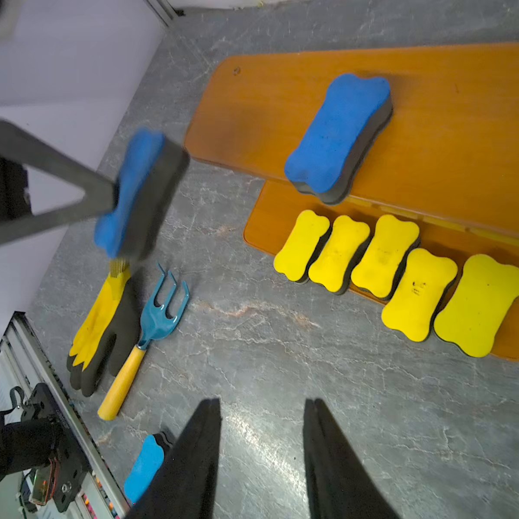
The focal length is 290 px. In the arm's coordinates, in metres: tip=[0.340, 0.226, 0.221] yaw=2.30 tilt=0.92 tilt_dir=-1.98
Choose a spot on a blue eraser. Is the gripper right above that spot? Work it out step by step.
Blue eraser: pixel (356, 110)
Spot straight below the gripper: (369, 386)
Error right in the image: about 0.036 m (as if seen from straight overhead; perspective puts the point's pixel left of the landing spot)
Error up in the image: about 0.144 m
Image right, in the arm's axes = (cos(yaw), sin(yaw)) = (cos(2.30), sin(2.30)) = (-0.666, 0.746)
Image up, in the arm's axes = (-sin(yaw), cos(yaw)) = (-0.746, -0.666)
Move = error right * image right + error up * image up = 0.036 * (-0.666, 0.746) + 0.144 * (-0.746, -0.666) = (-0.131, -0.069) m
Goal = tip + move = (0.340, 0.226) + (-0.131, -0.069) = (0.209, 0.157) m
Length of the move = sqrt((-0.131)^2 + (-0.069)^2) = 0.148 m
Lined up (within 0.02 m)? 0.148 >= 0.02, so no
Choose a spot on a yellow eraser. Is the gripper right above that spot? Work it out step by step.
Yellow eraser: pixel (491, 283)
Spot straight below the gripper: (369, 386)
Error right in the image: about 0.102 m
Error up in the image: about 0.072 m
Image right, in the arm's axes = (cos(yaw), sin(yaw)) = (cos(2.30), sin(2.30)) = (-0.666, 0.746)
Image up, in the arm's axes = (-sin(yaw), cos(yaw)) = (-0.746, -0.666)
Move = error right * image right + error up * image up = 0.102 * (-0.666, 0.746) + 0.072 * (-0.746, -0.666) = (-0.122, 0.028) m
Goal = tip + move = (0.340, 0.226) + (-0.122, 0.028) = (0.218, 0.254) m
Length of the move = sqrt((-0.122)^2 + 0.028^2) = 0.125 m
Lined up (within 0.02 m)? 0.125 >= 0.02, so no
